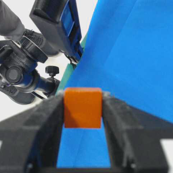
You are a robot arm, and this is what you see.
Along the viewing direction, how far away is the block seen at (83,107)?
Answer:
approx. 14.1 centimeters
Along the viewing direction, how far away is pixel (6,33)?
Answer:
approx. 124.8 centimeters
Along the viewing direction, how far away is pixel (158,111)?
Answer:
approx. 41.6 centimeters
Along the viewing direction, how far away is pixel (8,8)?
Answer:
approx. 124.6 centimeters
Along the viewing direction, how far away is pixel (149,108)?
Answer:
approx. 41.8 centimeters
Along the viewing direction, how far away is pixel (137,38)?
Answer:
approx. 43.7 centimeters
